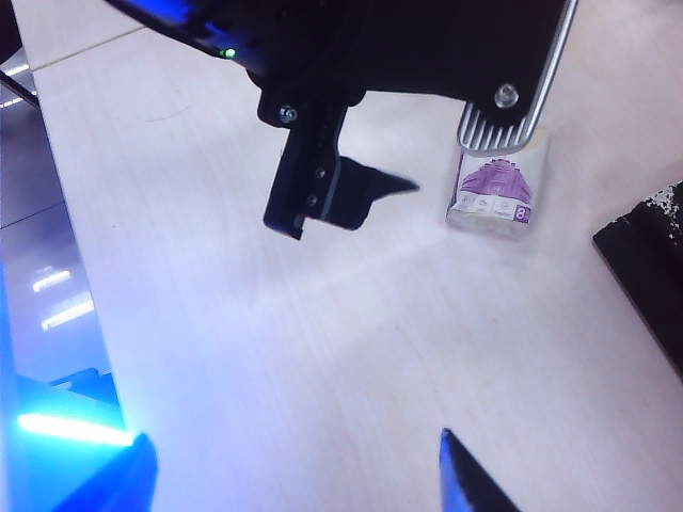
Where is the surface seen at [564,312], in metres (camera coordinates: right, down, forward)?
(0.137, 0.037, 0.309)

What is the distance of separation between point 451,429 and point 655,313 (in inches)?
5.52

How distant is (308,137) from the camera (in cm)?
19.6

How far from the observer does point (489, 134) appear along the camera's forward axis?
159mm

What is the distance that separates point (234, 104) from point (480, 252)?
8.67 inches

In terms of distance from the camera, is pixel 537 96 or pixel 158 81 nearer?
pixel 537 96

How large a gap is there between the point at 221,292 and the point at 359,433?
128 millimetres

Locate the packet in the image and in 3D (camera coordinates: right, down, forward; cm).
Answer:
(492, 192), at (9.3, -4.0, 31.2)

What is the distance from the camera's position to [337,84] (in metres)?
0.18

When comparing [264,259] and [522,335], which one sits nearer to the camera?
[522,335]

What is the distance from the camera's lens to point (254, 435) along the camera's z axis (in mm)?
294

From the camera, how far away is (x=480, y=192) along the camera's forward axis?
1.032ft

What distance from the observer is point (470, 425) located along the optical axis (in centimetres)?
29.0

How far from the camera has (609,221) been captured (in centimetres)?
32.8

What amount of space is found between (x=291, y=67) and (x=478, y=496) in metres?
0.15

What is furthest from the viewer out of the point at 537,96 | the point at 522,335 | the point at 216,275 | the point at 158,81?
the point at 158,81

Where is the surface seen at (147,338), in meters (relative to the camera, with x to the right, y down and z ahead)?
(-0.131, 0.055, 0.320)

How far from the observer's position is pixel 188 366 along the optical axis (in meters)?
0.31
